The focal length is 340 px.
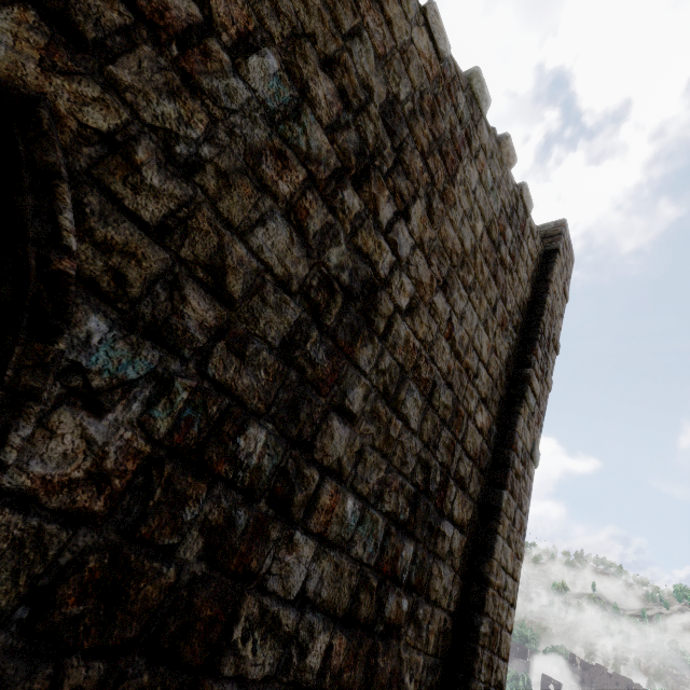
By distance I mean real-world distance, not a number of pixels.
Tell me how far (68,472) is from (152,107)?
211cm

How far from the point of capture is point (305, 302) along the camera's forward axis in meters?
2.91

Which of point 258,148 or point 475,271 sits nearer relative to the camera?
point 258,148

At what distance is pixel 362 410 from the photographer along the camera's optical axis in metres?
3.37

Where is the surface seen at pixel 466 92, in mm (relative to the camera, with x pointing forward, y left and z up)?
(5344, -1879, 3916)

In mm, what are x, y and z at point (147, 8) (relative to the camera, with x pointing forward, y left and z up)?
(2053, 1177, 2005)

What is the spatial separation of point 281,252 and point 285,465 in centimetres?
167

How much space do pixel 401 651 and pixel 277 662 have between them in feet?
5.80

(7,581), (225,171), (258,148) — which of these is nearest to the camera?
(7,581)

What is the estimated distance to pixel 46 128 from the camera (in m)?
1.71

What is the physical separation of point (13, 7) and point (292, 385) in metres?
2.51

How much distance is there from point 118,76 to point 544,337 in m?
7.56

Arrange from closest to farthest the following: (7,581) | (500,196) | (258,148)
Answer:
1. (7,581)
2. (258,148)
3. (500,196)

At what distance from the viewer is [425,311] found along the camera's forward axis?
433 cm

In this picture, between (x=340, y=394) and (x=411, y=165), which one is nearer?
(x=340, y=394)

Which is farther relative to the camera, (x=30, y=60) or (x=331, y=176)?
(x=331, y=176)

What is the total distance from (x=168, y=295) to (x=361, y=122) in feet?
8.89

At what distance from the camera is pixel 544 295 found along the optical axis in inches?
288

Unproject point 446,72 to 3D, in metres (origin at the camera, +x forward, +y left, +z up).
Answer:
(4.88, -1.44, 3.85)

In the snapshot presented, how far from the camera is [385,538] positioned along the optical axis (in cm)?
352

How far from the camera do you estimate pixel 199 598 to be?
2.15m

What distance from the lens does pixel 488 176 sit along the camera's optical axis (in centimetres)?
591

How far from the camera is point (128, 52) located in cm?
198
